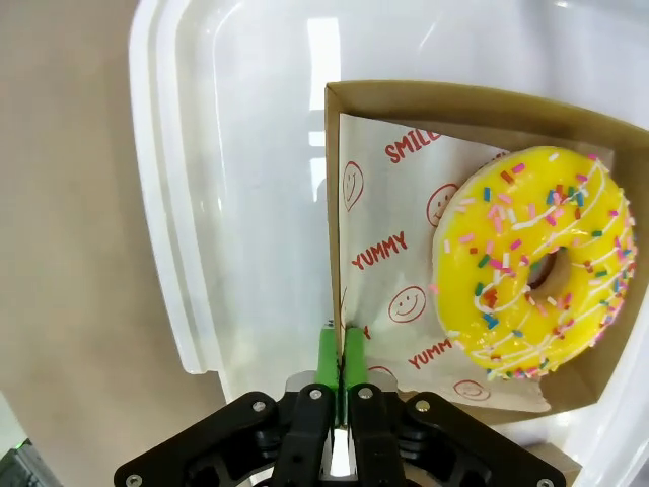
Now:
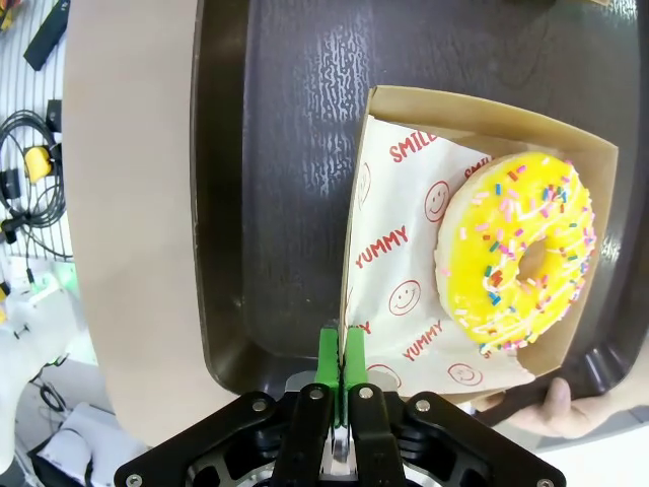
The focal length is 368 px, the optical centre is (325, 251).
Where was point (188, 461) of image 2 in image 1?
on the gripper
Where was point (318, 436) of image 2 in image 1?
on the gripper
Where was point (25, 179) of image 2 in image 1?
out of view
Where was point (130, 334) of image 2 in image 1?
[75, 449]
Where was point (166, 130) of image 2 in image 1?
[42, 92]
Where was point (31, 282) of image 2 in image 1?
out of view
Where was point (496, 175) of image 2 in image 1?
moved
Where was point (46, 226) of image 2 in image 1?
out of view
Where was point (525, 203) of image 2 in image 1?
moved
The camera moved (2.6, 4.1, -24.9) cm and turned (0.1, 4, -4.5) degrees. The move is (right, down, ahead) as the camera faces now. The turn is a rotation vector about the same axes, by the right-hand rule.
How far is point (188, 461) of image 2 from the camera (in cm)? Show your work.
Match in image 1: it moves with the camera, so can't triangulate
Depth by eye ~ 7.7 cm
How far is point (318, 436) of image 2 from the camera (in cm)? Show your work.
Match in image 1: it moves with the camera, so can't triangulate
Depth by eye ~ 8.6 cm
